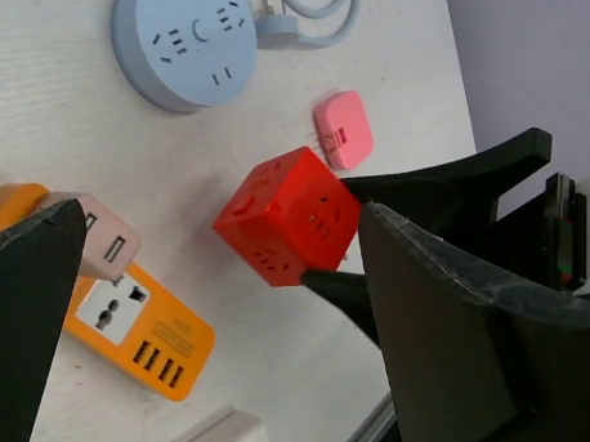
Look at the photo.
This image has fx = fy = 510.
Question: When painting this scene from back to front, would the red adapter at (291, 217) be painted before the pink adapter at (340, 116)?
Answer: no

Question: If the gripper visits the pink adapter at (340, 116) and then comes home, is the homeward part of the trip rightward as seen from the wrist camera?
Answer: no

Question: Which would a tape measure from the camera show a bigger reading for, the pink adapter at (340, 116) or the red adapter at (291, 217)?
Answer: the pink adapter

